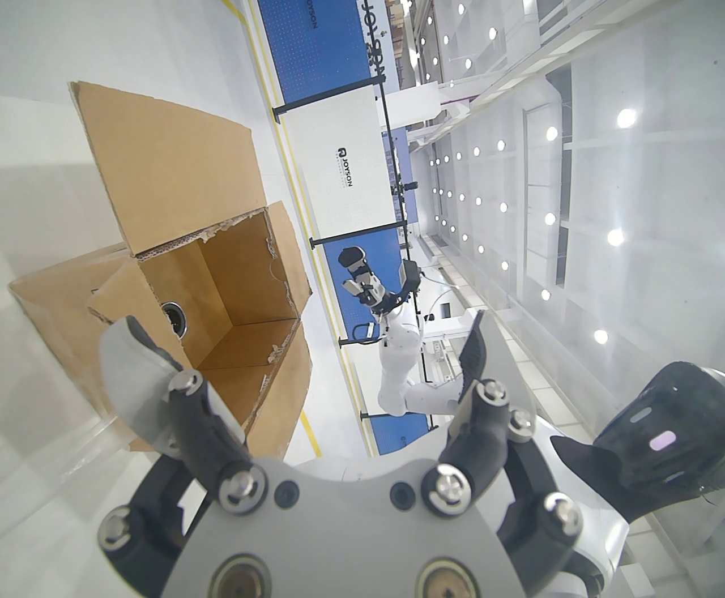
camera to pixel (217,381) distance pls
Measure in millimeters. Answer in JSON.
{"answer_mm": 417}
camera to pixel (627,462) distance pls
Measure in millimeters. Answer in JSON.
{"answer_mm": 392}
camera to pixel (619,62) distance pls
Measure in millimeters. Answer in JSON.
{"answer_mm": 3347}
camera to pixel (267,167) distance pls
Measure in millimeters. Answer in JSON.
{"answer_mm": 2429}
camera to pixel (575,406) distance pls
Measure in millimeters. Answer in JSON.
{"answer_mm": 5180}
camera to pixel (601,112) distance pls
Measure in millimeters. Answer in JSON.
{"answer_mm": 3821}
